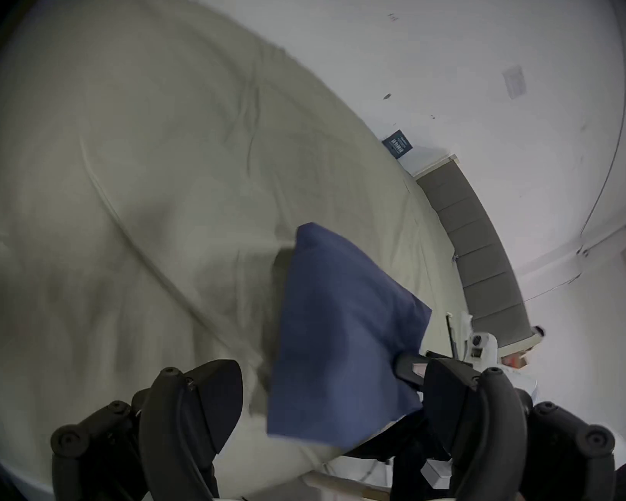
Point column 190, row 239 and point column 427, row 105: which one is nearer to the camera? Point column 190, row 239
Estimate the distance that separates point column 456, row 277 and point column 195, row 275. 103.2 cm
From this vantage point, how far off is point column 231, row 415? 7.6 cm
